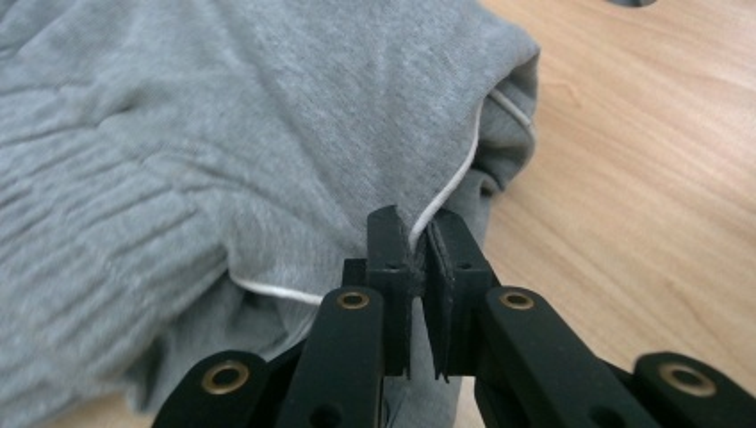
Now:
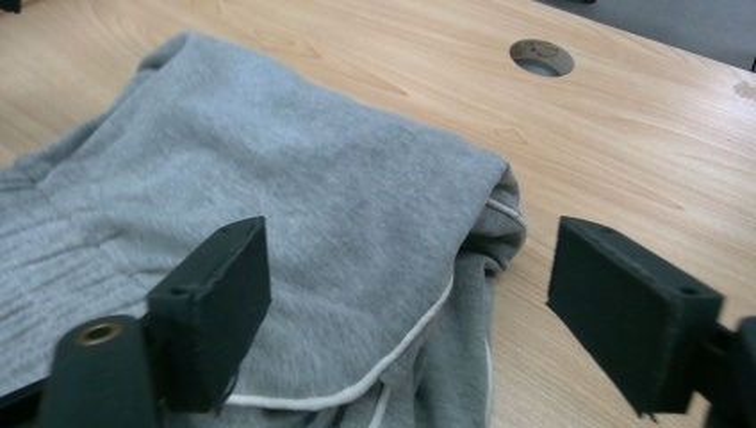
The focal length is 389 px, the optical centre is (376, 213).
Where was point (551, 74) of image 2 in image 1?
[630, 3]
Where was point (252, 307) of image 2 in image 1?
on the gripper
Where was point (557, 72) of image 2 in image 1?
[638, 2]
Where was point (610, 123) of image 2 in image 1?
[694, 85]
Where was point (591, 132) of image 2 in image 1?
[666, 96]
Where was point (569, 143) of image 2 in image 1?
[635, 110]
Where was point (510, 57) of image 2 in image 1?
out of view
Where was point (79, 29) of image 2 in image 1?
out of view
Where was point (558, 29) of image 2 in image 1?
out of view
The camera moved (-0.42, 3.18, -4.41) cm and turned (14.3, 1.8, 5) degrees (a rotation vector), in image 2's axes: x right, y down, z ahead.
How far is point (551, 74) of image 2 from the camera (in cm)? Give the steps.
Same point in image 1: (630, 3)
Lens distortion: small
Without the rotation = (630, 3) rotated by (-14.3, -1.8, -5) degrees = (576, 100)
Shift in y = 100 - 74 = 26 px
Pixels from centre = 100 - 213 = -113 px
Depth = (focal length * move down - pixels from centre * move ahead) / shift = (389 * 3.18 - (-113) * (-4.41)) / 26 = (1237.02 - 498.33) / 26 = 738.69 / 26 = 28.4 cm
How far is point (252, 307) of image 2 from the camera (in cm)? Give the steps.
Same point in image 1: it moves with the camera, so can't triangulate
Depth ≈ 8.0 cm
